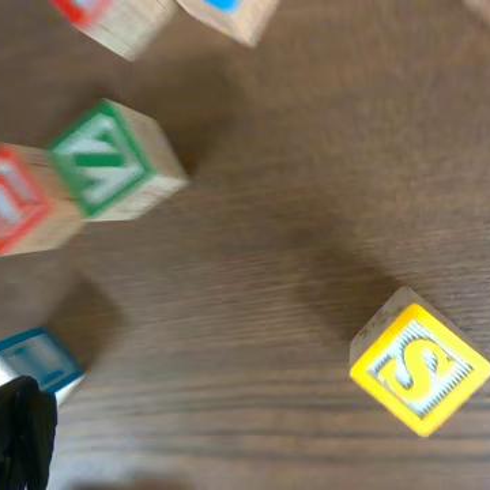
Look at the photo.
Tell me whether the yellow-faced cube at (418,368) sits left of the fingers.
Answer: No.
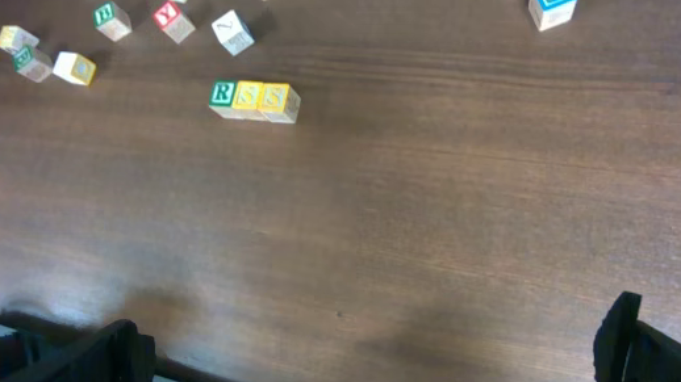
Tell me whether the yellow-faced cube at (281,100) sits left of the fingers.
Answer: Yes.
